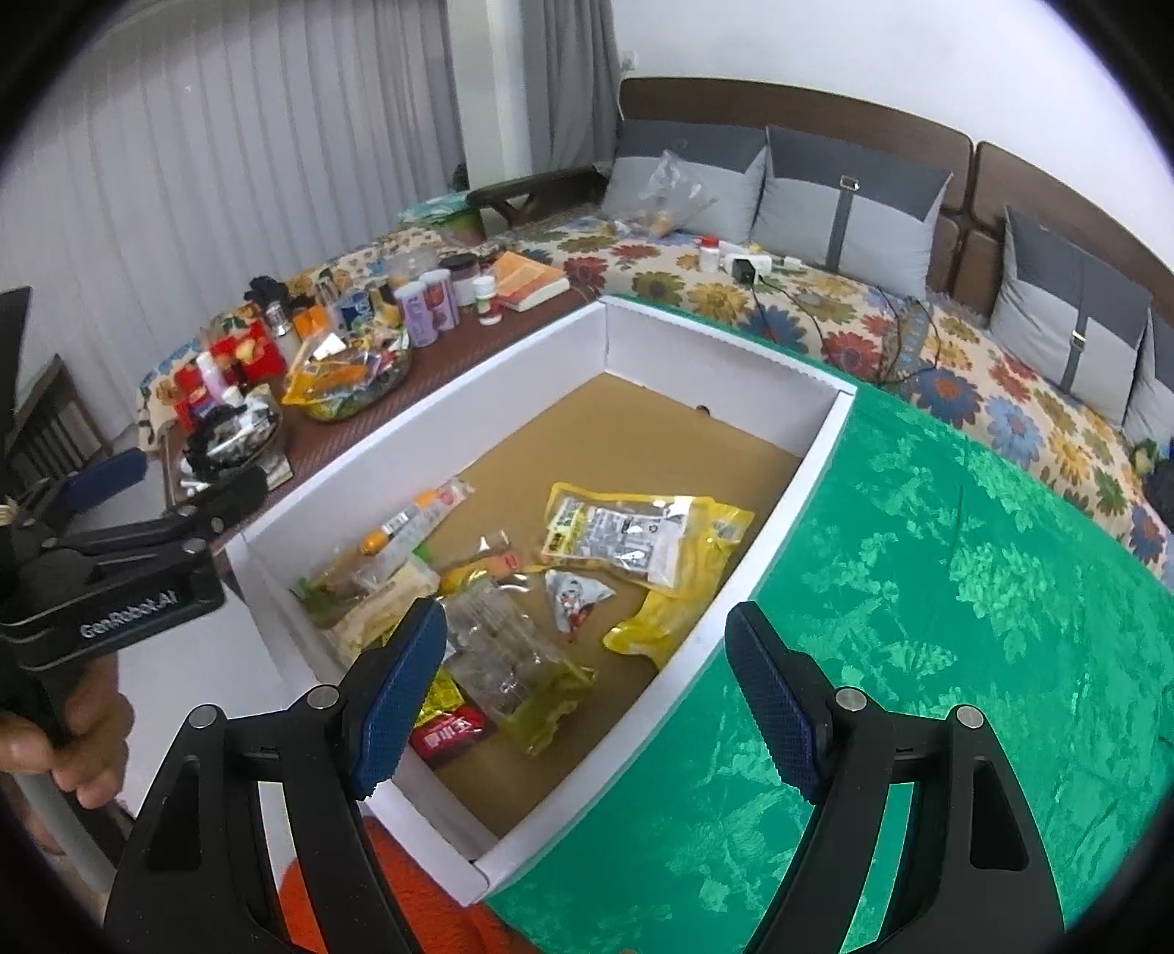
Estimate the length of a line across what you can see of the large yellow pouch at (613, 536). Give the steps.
True size: about 13.1 cm
Opposite edges: (547, 527), (704, 549)
Apparent size = sqrt((704 - 547)^2 + (549 - 527)^2) = 159 px
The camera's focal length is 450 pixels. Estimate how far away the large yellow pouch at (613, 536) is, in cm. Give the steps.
Distance from the camera = focal length * true size / apparent size = 450 * 13.1 / 159 = 37.1 cm
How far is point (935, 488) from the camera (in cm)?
40.1
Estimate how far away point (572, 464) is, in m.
0.453
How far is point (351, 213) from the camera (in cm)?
212.6
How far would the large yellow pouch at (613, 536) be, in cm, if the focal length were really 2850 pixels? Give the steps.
Distance from the camera = focal length * true size / apparent size = 2850 * 13.1 / 159 = 234.8 cm
